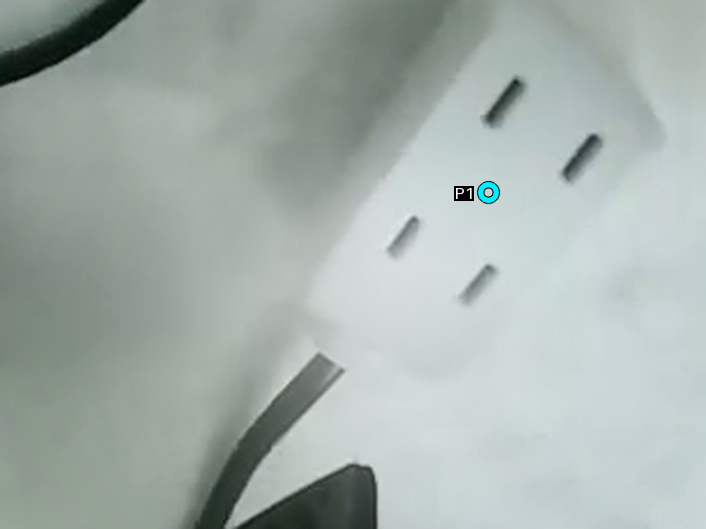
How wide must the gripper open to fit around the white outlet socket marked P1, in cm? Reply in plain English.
I'd say 3.2 cm.
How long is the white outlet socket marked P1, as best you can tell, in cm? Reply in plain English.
Roughly 6.2 cm at its longest.
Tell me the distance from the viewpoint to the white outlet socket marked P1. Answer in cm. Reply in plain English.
I'd say 14.7 cm.
